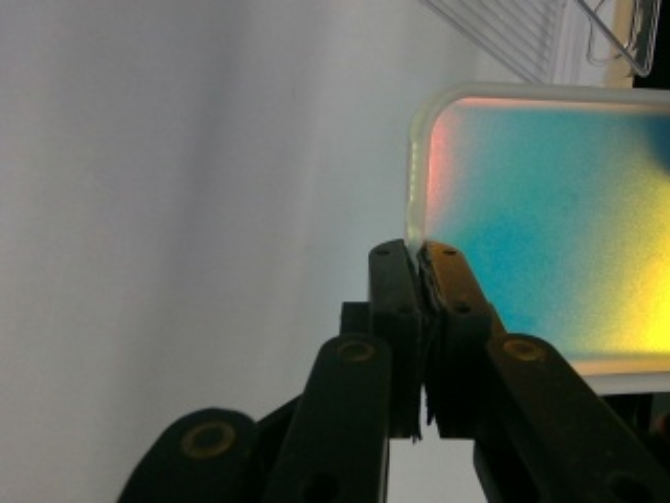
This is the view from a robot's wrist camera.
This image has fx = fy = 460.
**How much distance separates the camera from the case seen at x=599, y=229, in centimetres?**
Approximately 10.4 cm.

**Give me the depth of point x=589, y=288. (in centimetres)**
Approximately 10.8 cm.

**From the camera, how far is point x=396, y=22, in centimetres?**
Approximately 26.2 cm.

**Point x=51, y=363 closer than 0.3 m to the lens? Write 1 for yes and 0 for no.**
1

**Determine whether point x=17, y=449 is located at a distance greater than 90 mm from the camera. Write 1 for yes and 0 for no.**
1

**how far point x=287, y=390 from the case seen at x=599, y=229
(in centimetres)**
Approximately 17.1 cm.

